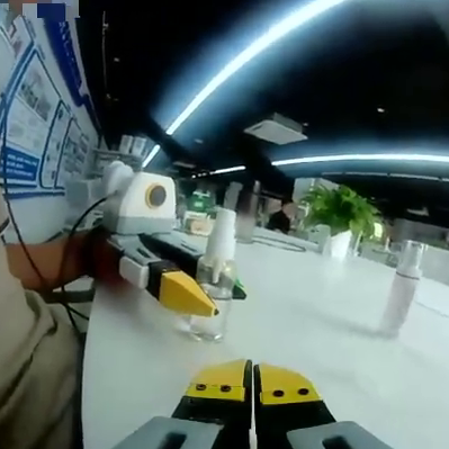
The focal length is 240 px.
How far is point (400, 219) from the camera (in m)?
5.033
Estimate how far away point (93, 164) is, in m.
3.900
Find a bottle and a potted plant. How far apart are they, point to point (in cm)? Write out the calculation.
Bottle: at (214, 269), depth ≈ 18.5 cm
Potted plant: at (349, 215), depth ≈ 92.0 cm
Difference across the image ≈ 42.4 cm
Depth difference = 92.0 − 18.5 = 73.5 cm
Total distance = √(difference across the image² + depth difference²) = √(42.4² + 73.5²) = 84.9 cm
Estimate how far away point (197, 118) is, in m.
4.124
